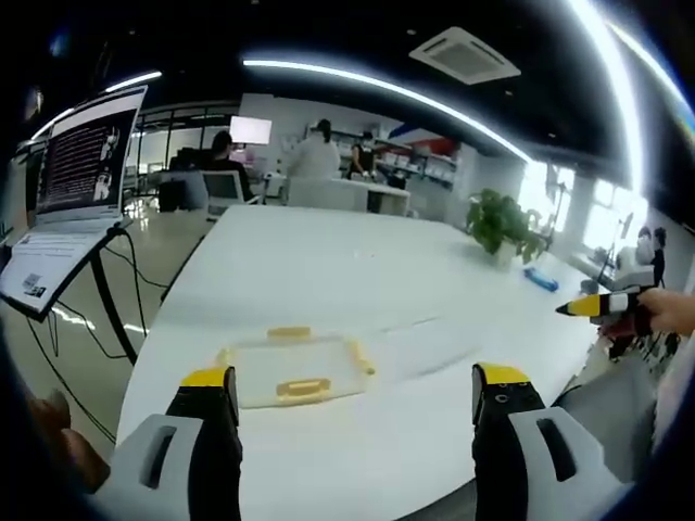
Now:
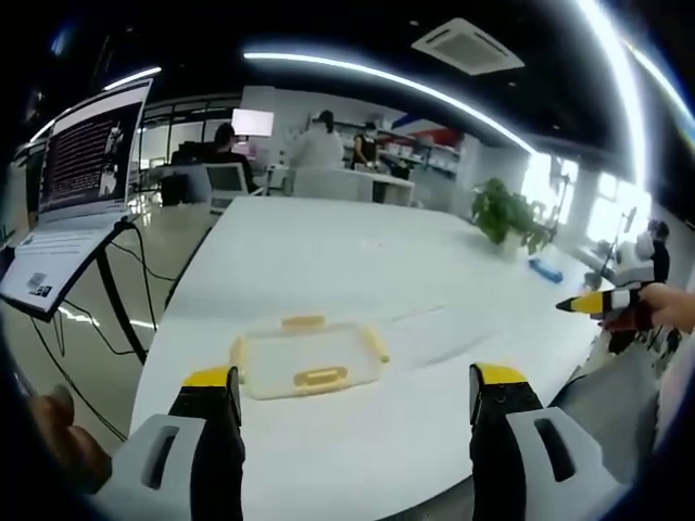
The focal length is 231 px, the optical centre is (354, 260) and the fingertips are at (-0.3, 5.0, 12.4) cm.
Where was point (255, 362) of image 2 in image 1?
[240, 371]
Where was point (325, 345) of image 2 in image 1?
[310, 356]
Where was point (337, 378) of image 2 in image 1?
[319, 389]
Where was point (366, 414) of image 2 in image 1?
[349, 426]
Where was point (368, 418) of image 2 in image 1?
[351, 430]
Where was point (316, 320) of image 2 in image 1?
[302, 331]
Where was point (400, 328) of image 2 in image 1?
[388, 340]
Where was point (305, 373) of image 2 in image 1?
[288, 384]
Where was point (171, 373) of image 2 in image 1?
[160, 379]
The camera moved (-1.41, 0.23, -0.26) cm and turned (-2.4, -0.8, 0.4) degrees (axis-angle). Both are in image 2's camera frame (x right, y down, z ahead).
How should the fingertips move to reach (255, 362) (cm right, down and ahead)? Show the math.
Same point in image 1: (240, 371)
Lens distortion: too large to triangulate
Depth by eye ≈ 25.4 cm
Right of the camera ≈ -12.5 cm
Down from the camera ≈ 12.9 cm
From the fingertips = (right, down, depth) − fingertips = (-12.5, 12.9, 25.4) − (-0.3, 5.0, 12.4) = (-12.2, 7.9, 13.0) cm
Between the fingers? no
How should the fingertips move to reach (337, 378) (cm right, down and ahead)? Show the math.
Same point in image 1: (319, 389)
Lens distortion: too large to triangulate
Depth by eye ≈ 23.5 cm
Right of the camera ≈ -1.9 cm
Down from the camera ≈ 13.2 cm
From the fingertips = (right, down, depth) − fingertips = (-1.9, 13.2, 23.5) − (-0.3, 5.0, 12.4) = (-1.6, 8.2, 11.1) cm
Between the fingers? no
